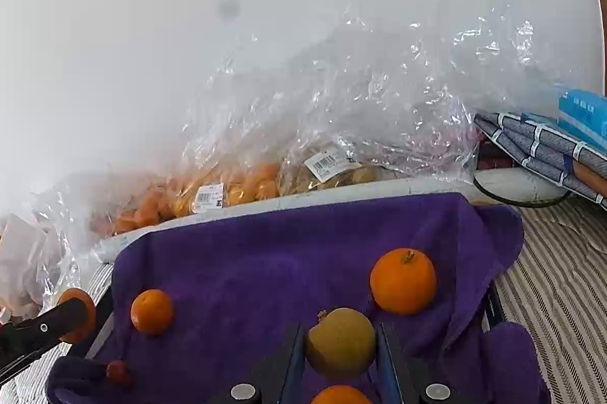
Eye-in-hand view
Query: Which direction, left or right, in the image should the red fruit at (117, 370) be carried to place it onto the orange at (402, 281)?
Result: right
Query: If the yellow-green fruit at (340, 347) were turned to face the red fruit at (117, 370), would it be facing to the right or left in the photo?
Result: left
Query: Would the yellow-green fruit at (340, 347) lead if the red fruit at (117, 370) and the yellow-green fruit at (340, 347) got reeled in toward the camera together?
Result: yes
